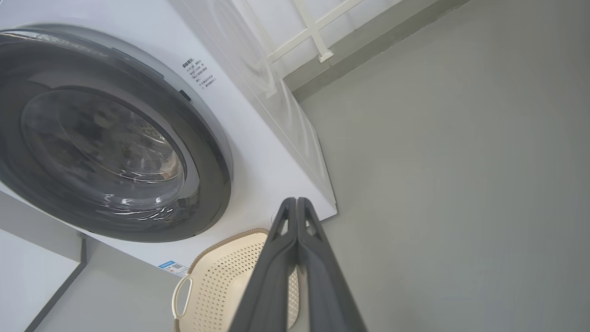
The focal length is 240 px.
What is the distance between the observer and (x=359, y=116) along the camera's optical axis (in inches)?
35.94

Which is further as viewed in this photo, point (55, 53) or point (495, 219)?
point (495, 219)

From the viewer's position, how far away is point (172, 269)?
74.6 centimetres

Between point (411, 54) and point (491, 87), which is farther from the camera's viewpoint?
point (411, 54)

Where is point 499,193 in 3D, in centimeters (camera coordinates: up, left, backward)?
(-5.5, -41.8, -47.6)

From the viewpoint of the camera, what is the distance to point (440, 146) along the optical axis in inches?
24.79

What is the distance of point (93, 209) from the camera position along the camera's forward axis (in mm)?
528

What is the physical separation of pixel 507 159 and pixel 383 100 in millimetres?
473

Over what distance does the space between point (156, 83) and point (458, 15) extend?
1.22 metres

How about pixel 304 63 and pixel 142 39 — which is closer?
pixel 142 39

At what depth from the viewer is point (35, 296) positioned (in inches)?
51.50

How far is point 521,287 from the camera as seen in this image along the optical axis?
359mm

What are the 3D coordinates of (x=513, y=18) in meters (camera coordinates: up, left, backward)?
(0.506, -0.745, -0.816)

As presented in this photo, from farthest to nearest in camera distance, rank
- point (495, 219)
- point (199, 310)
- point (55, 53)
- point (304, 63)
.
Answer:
point (304, 63) > point (199, 310) > point (495, 219) > point (55, 53)

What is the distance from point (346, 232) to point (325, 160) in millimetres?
303

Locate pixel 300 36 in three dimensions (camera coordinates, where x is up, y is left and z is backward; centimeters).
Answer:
(62.1, -2.1, -118.1)

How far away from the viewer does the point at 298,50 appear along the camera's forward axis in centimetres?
127.6

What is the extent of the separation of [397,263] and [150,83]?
1.808ft

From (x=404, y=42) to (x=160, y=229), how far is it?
1.22 meters

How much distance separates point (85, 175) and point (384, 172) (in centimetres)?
75.3

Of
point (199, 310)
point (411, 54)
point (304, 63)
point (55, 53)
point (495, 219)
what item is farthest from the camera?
point (304, 63)

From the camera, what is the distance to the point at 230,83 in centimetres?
39.5

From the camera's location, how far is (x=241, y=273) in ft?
2.26
